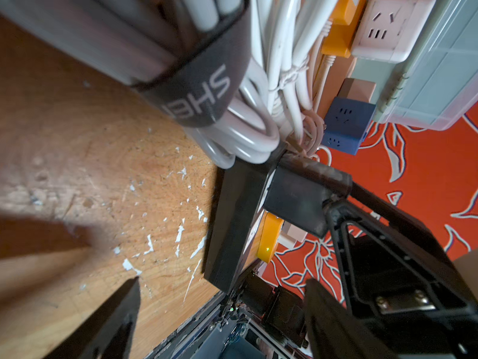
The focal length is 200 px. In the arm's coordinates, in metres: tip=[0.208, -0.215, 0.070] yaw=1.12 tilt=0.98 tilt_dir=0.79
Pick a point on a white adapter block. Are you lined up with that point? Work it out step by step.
White adapter block: pixel (392, 21)
Where the gripper would land if it went straight down: (147, 229)
Error right in the image ≈ 0.285 m
Error up in the image ≈ 0.069 m
Image right, in the arm's axes = (cos(yaw), sin(yaw)) = (cos(1.12), sin(1.12)) = (0.436, 0.900)
Image up, in the arm's axes = (-sin(yaw), cos(yaw)) = (-0.900, 0.436)
Move = error right * image right + error up * image up = 0.285 * (0.436, 0.900) + 0.069 * (-0.900, 0.436) = (0.062, 0.287) m
New position = tip + move = (0.208, -0.215) + (0.062, 0.287) = (0.270, 0.072) m
Length of the move = sqrt(0.062^2 + 0.287^2) = 0.294 m
Lined up (within 0.02 m)? 0.294 >= 0.02, so no
